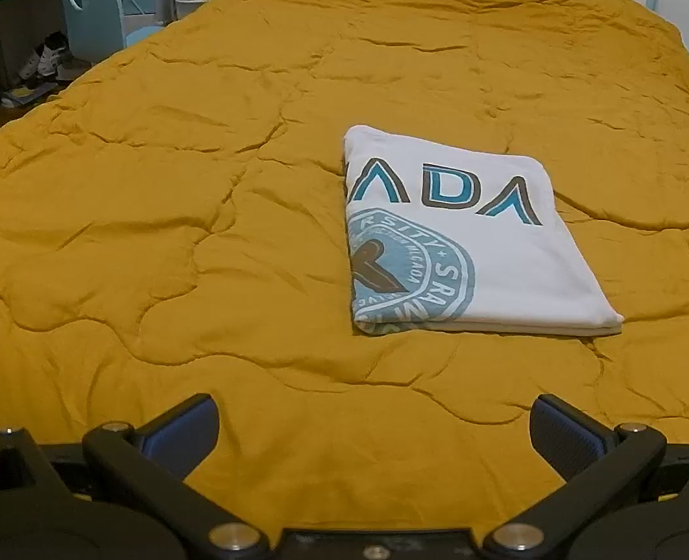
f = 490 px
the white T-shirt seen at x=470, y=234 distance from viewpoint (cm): 45.3
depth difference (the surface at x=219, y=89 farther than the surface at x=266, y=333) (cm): 36.2
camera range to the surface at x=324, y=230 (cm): 48.7
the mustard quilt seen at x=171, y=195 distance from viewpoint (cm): 48.6
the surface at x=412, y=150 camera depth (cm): 57.1
